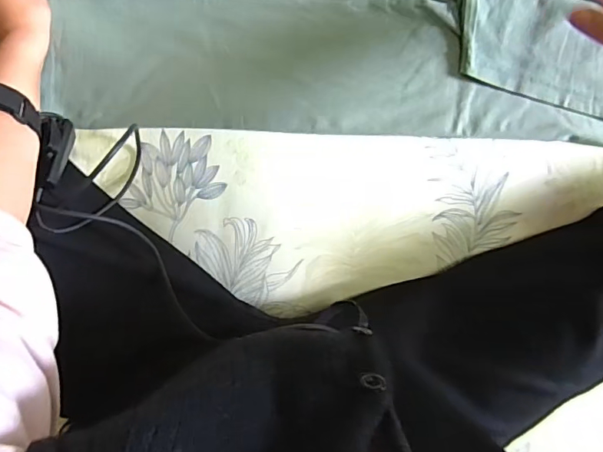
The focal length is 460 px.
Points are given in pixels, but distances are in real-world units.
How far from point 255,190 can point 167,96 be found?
14.1cm

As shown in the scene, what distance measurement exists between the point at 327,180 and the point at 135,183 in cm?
21.3

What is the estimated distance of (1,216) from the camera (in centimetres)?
30.9

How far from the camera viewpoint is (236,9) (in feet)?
1.521

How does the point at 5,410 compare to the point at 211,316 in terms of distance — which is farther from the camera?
the point at 211,316

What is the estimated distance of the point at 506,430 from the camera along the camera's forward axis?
49.2 centimetres

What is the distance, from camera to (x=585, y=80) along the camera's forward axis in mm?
524

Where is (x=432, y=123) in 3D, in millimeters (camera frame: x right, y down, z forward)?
(140, -114, 506)

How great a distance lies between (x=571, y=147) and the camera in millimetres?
540

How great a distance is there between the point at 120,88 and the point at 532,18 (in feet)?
1.495

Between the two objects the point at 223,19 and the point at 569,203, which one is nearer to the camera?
the point at 223,19

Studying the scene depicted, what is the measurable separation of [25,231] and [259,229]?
24.7 centimetres

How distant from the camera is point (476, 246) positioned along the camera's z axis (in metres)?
0.550

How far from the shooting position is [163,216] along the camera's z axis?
1.661ft

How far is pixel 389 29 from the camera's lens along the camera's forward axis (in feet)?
1.606

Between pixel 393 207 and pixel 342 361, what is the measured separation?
258mm

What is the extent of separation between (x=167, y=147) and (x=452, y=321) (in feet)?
1.119

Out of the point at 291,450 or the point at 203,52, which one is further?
the point at 203,52

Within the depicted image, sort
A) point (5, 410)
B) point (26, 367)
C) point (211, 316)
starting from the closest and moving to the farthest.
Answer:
1. point (5, 410)
2. point (26, 367)
3. point (211, 316)

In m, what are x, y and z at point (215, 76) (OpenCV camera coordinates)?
(-0.093, -0.162, 0.475)

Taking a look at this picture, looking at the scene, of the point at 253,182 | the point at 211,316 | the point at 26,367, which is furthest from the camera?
the point at 253,182

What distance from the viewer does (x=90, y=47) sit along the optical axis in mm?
456

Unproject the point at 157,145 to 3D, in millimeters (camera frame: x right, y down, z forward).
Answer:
(-159, -89, 488)
